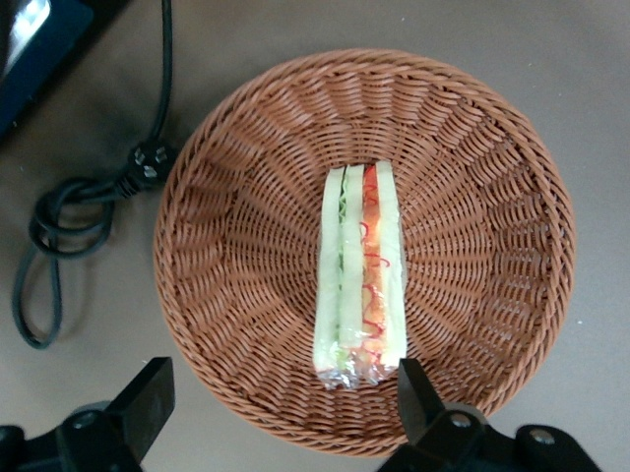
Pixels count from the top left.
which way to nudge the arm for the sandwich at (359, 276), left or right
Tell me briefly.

Right!

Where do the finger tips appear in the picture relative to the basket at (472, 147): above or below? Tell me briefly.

The finger tips appear below the basket at (472, 147) in the picture.

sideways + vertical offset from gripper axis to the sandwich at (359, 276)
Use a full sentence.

The gripper should go 3.7 centimeters to the right and 2.0 centimeters up.

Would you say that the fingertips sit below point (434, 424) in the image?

No.

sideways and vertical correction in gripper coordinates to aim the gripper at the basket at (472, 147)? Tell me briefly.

Shift 12.6 centimeters to the right and 10.0 centimeters up.

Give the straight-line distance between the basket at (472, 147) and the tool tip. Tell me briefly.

Close to 20.7 centimeters.

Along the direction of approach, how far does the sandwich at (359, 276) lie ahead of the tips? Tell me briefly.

About 6.8 centimeters along the axis.

